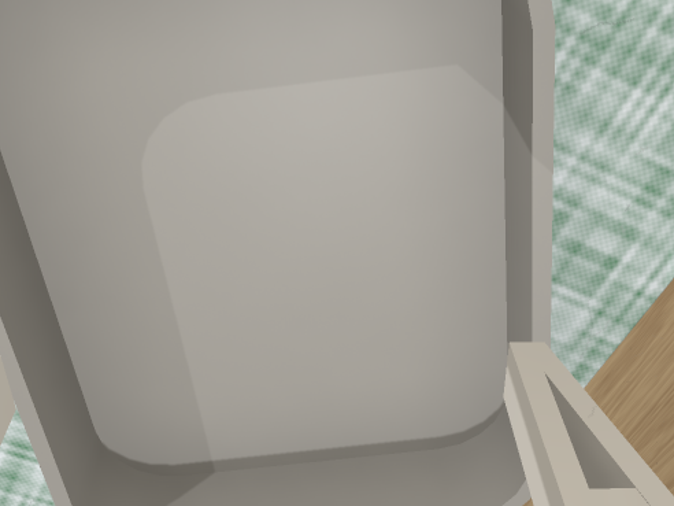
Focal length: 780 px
[request] What forward distance along the gripper's axis separates the fingertips from the tray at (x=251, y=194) (inches)? No need to be exact. Number only.
[reply] 6
